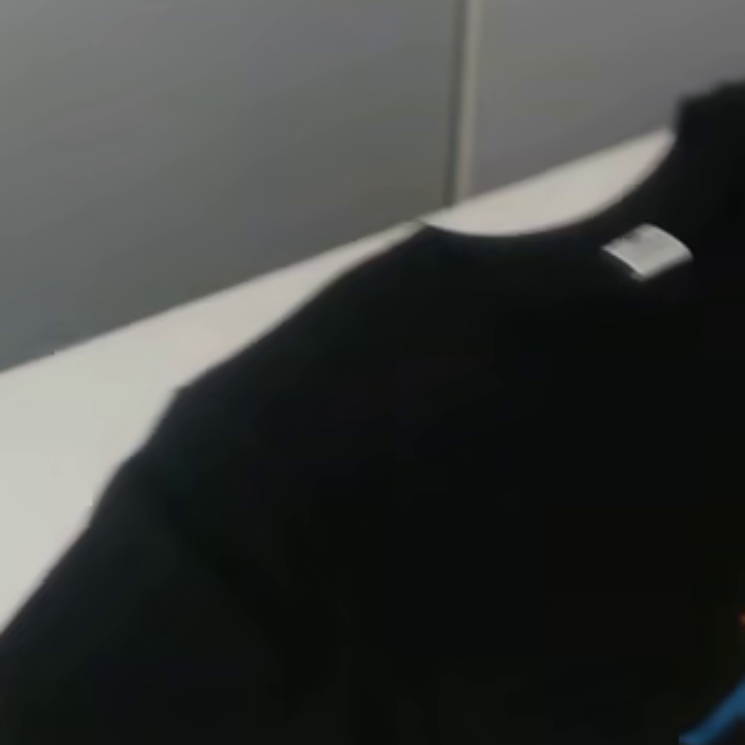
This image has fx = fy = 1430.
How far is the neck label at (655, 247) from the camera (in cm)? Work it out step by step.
Real span: about 2.4 cm
Endpoints: (623, 266), (674, 237)
Span in pixels = sqrt((674 - 623)^2 + (266 - 237)^2) = 59 px
Distance = focal length * real span / span in pixels = 1430 * 2.4 / 59 = 58.2 cm
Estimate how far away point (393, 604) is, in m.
0.49
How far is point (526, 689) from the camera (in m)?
0.47
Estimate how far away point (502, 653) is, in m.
0.48
